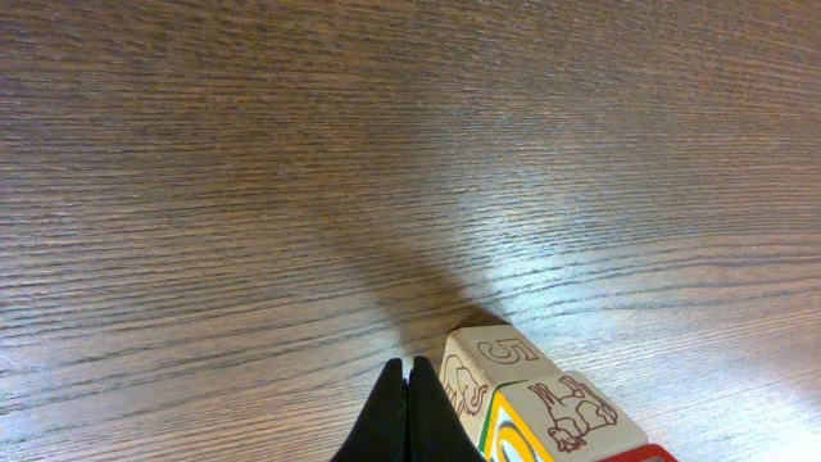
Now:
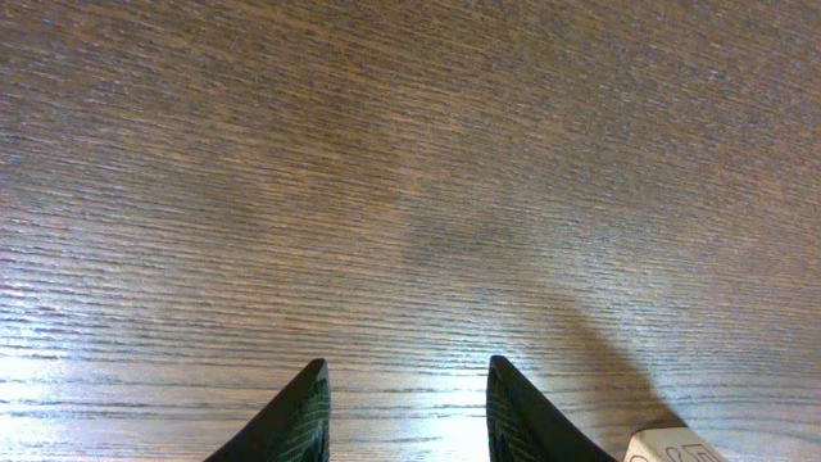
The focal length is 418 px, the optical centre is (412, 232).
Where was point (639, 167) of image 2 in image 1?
[331, 16]
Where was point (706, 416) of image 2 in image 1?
[527, 307]
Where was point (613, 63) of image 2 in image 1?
out of view
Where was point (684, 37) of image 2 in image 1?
out of view
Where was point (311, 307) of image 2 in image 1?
out of view
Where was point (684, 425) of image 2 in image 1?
[504, 322]
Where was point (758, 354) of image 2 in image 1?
[567, 230]
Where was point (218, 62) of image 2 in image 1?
out of view
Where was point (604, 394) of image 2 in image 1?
[392, 308]
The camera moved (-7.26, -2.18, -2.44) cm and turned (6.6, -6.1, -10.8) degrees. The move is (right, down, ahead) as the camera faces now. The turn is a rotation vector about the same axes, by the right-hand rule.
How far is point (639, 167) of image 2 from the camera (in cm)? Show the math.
In image 1: (331, 16)
Lens distortion: small
Without the rotation = (331, 16) rotated by (-6.6, 6.1, 10.8) degrees = (414, 69)
Shift in x = 414 - 639 = -225 px
Pixels from centre = 414 - 412 = 2 px
Depth = (focal length × move right - pixels from centre × move ahead) / shift = (418 × (-7.26) - 2 × (-2.44)) / (-225) = (-3034.68 - (-4.88)) / (-225) = -3029.8 / (-225) = 13.5 cm
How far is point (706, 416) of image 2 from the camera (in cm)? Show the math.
In image 1: (527, 307)
Lens distortion: small
Without the rotation = (527, 307) rotated by (-6.6, 6.1, 10.8) degrees = (559, 388)
Shift in x = 559 - 706 = -147 px
Pixels from centre = 559 - 412 = 147 px
Depth = (focal length × move right - pixels from centre × move ahead) / shift = (418 × (-7.26) - 147 × (-2.44)) / (-147) = (-3034.68 - (-358.68)) / (-147) = -2676 / (-147) = 18.2 cm
